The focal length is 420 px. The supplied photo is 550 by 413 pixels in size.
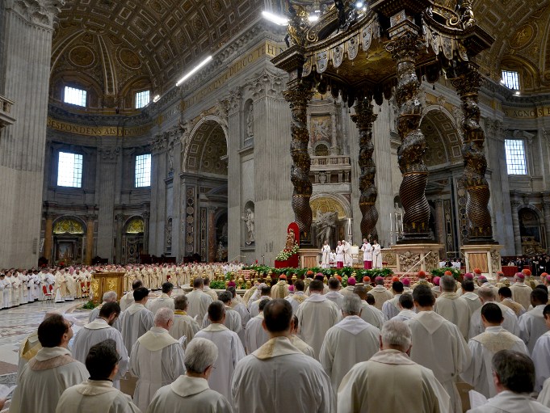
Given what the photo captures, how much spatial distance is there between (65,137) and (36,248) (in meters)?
16.6

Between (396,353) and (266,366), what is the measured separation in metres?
0.72

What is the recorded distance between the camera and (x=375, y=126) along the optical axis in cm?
1958

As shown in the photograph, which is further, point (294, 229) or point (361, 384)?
point (294, 229)

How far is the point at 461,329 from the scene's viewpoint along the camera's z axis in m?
4.89

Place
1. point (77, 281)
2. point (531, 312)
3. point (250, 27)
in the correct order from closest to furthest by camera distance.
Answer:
point (531, 312) < point (77, 281) < point (250, 27)

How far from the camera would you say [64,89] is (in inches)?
1271

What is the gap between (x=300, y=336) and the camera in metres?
4.79

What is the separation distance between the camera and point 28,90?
59.5 ft

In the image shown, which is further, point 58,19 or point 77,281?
point 58,19

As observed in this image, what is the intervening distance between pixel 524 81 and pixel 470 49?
24825 millimetres

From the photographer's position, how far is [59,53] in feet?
102

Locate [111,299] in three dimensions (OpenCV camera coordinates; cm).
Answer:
(-184, 104, 470)

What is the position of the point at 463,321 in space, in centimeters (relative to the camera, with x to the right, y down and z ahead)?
(222, 135, 487)

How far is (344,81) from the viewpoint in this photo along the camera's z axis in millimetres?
11798

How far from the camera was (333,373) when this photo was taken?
335 centimetres

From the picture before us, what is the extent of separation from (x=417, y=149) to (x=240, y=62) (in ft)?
53.1

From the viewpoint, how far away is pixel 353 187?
19.2 metres

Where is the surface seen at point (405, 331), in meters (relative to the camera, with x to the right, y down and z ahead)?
(0.72, 0.69, 2.29)

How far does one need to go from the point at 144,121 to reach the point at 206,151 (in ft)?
28.0

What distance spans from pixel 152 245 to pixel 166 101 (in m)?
10.1

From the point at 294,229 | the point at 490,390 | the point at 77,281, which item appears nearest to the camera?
the point at 490,390

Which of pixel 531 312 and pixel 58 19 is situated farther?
pixel 58 19
